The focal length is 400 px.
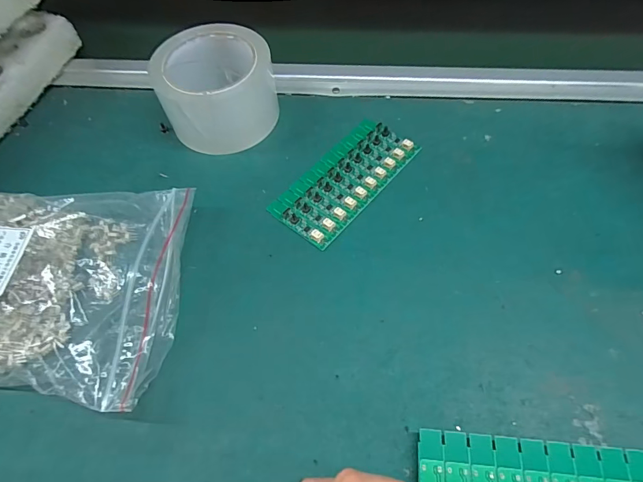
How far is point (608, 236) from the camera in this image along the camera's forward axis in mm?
305

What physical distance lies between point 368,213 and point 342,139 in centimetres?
8.7

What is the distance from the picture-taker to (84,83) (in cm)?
43.4

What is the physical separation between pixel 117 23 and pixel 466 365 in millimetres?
574

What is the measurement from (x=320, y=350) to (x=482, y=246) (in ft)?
0.48

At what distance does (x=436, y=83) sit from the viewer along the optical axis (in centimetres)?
40.4

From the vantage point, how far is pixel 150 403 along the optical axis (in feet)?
0.83

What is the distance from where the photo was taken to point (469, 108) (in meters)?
0.39

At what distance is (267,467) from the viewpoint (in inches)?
9.19

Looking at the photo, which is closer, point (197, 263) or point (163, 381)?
point (163, 381)

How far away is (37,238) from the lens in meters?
0.30

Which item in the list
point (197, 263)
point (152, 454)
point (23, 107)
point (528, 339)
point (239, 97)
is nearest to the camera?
point (152, 454)

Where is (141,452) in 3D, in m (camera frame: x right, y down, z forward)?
(-0.110, 0.129, 0.240)

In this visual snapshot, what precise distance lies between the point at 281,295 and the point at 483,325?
143 mm

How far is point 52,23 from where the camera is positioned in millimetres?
430

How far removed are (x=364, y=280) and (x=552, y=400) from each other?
5.47 inches

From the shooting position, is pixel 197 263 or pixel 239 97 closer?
pixel 197 263

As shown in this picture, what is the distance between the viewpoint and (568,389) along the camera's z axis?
249 mm

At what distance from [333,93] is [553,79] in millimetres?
218

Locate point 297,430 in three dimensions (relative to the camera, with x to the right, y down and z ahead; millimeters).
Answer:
(-15, 117, 244)

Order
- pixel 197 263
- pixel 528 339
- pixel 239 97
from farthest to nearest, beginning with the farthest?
pixel 239 97
pixel 197 263
pixel 528 339

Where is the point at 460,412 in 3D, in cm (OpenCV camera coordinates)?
(8.6, 10.6, 24.5)

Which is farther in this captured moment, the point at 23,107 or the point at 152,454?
the point at 23,107
